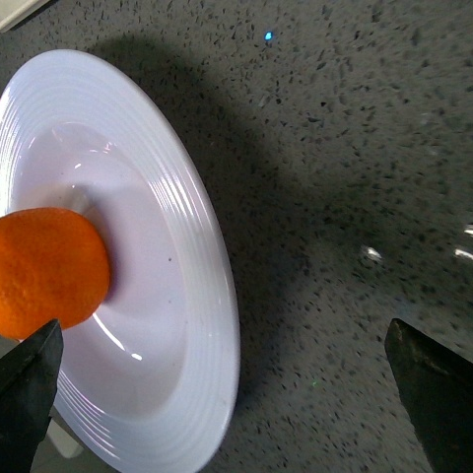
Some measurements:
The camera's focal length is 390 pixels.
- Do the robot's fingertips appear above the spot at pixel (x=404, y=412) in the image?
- yes
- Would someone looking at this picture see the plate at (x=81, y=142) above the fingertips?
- yes
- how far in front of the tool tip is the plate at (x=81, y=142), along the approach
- approx. 12.1 centimetres
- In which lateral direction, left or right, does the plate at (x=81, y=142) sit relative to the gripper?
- left
